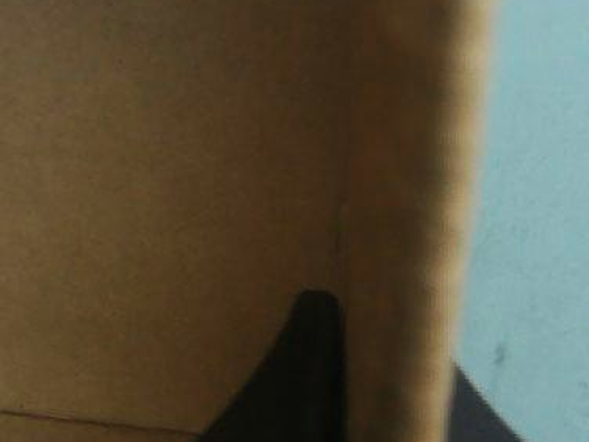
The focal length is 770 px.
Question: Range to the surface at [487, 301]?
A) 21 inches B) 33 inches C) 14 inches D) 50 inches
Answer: C

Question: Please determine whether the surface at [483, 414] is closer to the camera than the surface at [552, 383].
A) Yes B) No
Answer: A

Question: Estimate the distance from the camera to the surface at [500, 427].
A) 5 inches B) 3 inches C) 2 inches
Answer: B

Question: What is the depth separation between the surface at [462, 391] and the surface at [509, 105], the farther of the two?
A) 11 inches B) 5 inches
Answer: A

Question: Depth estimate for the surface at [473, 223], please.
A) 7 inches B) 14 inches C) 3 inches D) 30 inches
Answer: B

